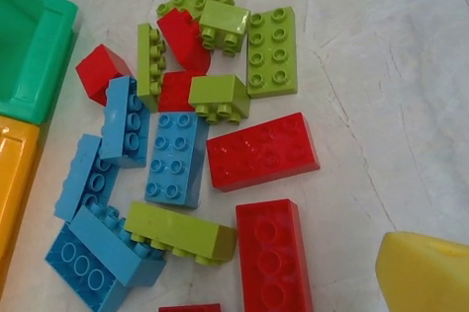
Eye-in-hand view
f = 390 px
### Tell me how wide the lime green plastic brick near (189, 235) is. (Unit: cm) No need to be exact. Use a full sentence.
The lime green plastic brick near (189, 235) has a width of 2 cm.

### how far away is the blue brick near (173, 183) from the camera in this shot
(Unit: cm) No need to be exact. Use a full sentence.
The z-distance from the camera to the blue brick near (173, 183) is 26 cm.

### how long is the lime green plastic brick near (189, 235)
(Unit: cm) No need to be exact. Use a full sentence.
Measured end to end, the lime green plastic brick near (189, 235) is approximately 7 cm.

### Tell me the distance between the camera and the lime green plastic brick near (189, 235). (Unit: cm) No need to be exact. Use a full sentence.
The lime green plastic brick near (189, 235) appears at a camera distance of 22 cm.

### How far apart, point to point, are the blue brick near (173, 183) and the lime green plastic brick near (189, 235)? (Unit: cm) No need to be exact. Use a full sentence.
The Euclidean distance from the blue brick near (173, 183) to the lime green plastic brick near (189, 235) measures 4 cm.

